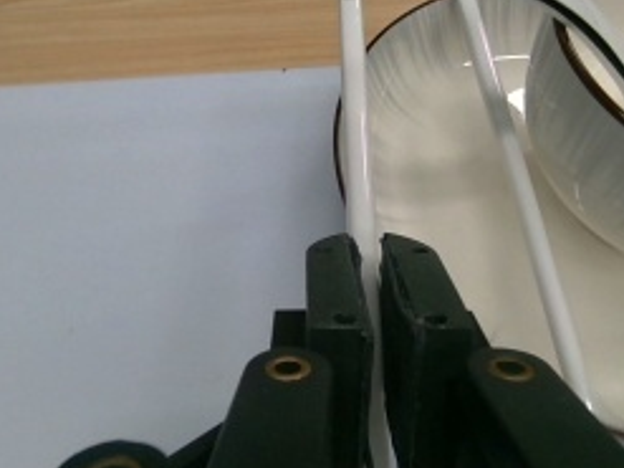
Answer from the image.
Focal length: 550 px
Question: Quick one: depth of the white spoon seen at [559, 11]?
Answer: 5.4 inches

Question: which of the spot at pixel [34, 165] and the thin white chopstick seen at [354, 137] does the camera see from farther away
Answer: the spot at pixel [34, 165]

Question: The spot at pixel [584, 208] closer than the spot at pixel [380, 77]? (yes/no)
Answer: yes

